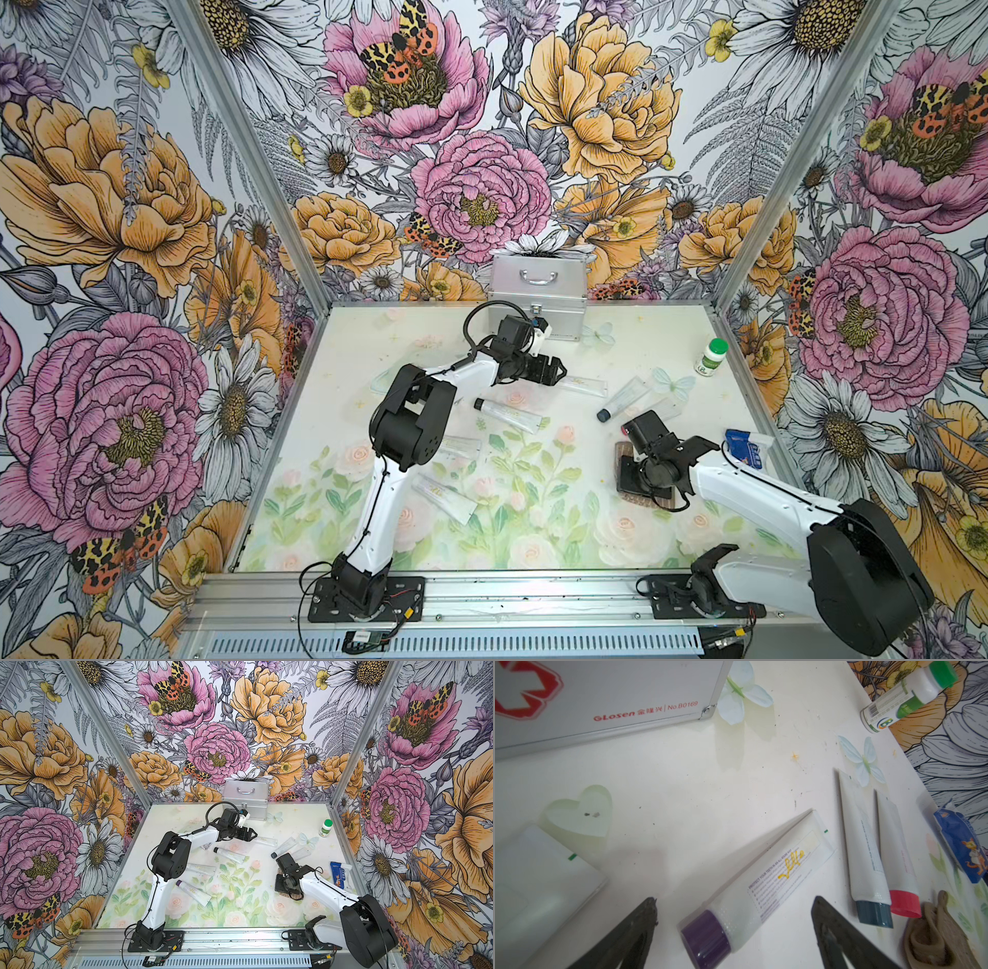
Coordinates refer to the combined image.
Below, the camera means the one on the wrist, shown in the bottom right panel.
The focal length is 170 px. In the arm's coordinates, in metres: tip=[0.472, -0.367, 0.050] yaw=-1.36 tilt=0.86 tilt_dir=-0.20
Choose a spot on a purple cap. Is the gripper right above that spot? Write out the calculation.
Purple cap: at (706, 938)
Spot straight below the gripper: (722, 901)
Gap right in the image ≈ -0.012 m
Gap up in the image ≈ -0.018 m
Image right, in the arm's axes = (cos(yaw), sin(yaw)) = (cos(-1.36), sin(-1.36)) = (0.209, -0.978)
Image up, in the arm's axes = (-sin(yaw), cos(yaw)) = (0.978, 0.209)
Move = gap right × image right + gap up × image up = -0.012 × (0.209, -0.978) + (-0.018) × (0.978, 0.209) = (-0.020, 0.008) m
New position = tip + move = (0.472, -0.367) + (-0.020, 0.008) = (0.452, -0.359) m
Length of the move = √((-0.020)² + 0.008²) = 0.022 m
Lined up (within 0.02 m)? 0.022 ≥ 0.02, so no
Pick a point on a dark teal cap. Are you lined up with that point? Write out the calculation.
Dark teal cap: at (874, 914)
Spot straight below the gripper: (722, 901)
Gap right in the image ≈ 0.154 m
Gap up in the image ≈ -0.021 m
Image right, in the arm's axes = (cos(yaw), sin(yaw)) = (cos(-1.36), sin(-1.36)) = (0.209, -0.978)
Image up, in the arm's axes = (-sin(yaw), cos(yaw)) = (0.978, 0.209)
Move = gap right × image right + gap up × image up = 0.154 × (0.209, -0.978) + (-0.021) × (0.978, 0.209) = (0.012, -0.155) m
New position = tip + move = (0.472, -0.367) + (0.012, -0.155) = (0.484, -0.522) m
Length of the move = √(0.012² + (-0.155)²) = 0.155 m
Lined up (within 0.02 m)? 0.155 ≥ 0.02, so no
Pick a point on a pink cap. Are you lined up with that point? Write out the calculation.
Pink cap: at (905, 904)
Spot straight below the gripper: (722, 901)
Gap right in the image ≈ 0.213 m
Gap up in the image ≈ -0.018 m
Image right, in the arm's axes = (cos(yaw), sin(yaw)) = (cos(-1.36), sin(-1.36)) = (0.209, -0.978)
Image up, in the arm's axes = (-sin(yaw), cos(yaw)) = (0.978, 0.209)
Move = gap right × image right + gap up × image up = 0.213 × (0.209, -0.978) + (-0.018) × (0.978, 0.209) = (0.027, -0.212) m
New position = tip + move = (0.472, -0.367) + (0.027, -0.212) = (0.499, -0.579) m
Length of the move = √(0.027² + (-0.212)²) = 0.214 m
Lined up (within 0.02 m)? 0.214 ≥ 0.02, so no
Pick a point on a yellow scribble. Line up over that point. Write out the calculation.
Yellow scribble: at (792, 866)
Spot straight below the gripper: (722, 901)
Gap right in the image ≈ 0.066 m
Gap up in the image ≈ 0.021 m
Image right, in the arm's axes = (cos(yaw), sin(yaw)) = (cos(-1.36), sin(-1.36)) = (0.209, -0.978)
Image up, in the arm's axes = (-sin(yaw), cos(yaw)) = (0.978, 0.209)
Move = gap right × image right + gap up × image up = 0.066 × (0.209, -0.978) + 0.021 × (0.978, 0.209) = (0.034, -0.060) m
New position = tip + move = (0.472, -0.367) + (0.034, -0.060) = (0.506, -0.427) m
Length of the move = √(0.034² + (-0.060)²) = 0.069 m
Lined up to begin with (within 0.02 m)? 0.069 ≥ 0.02, so no
